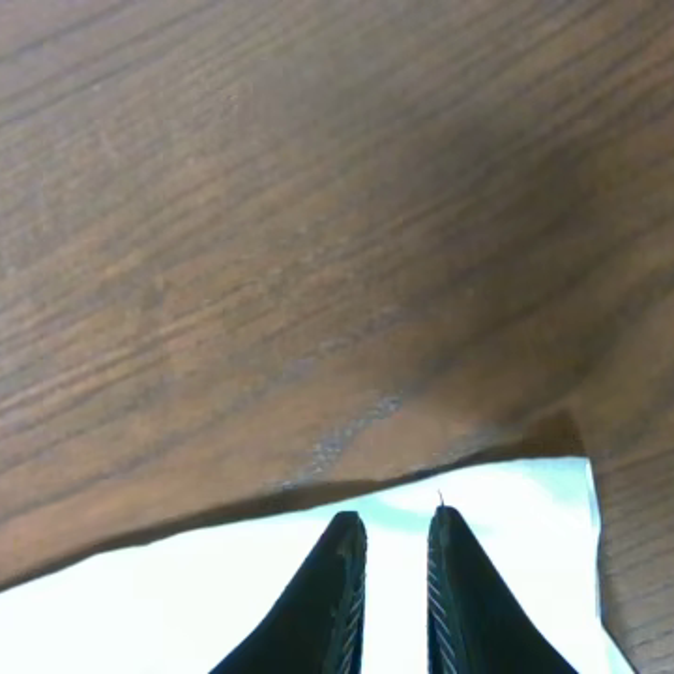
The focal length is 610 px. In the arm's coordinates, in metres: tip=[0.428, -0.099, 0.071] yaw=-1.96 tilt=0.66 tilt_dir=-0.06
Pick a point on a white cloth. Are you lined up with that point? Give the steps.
White cloth: pixel (150, 607)
Going straight down, the gripper lands at: (468, 508)
Error right in the image ≈ -0.103 m
Error up in the image ≈ -0.034 m
Image right, in the arm's axes = (cos(yaw), sin(yaw)) = (cos(-1.96), sin(-1.96)) = (-0.379, -0.925)
Image up, in the arm's axes = (-sin(yaw), cos(yaw)) = (0.925, -0.379)
Move = error right × image right + error up × image up = -0.103 × (-0.379, -0.925) + (-0.034) × (0.925, -0.379) = (0.008, 0.108) m
New position = tip + move = (0.428, -0.099) + (0.008, 0.108) = (0.436, 0.009) m
Length of the move = √(0.008² + 0.108²) = 0.108 m
Lined up (within 0.02 m)? 0.108 ≥ 0.02, so no
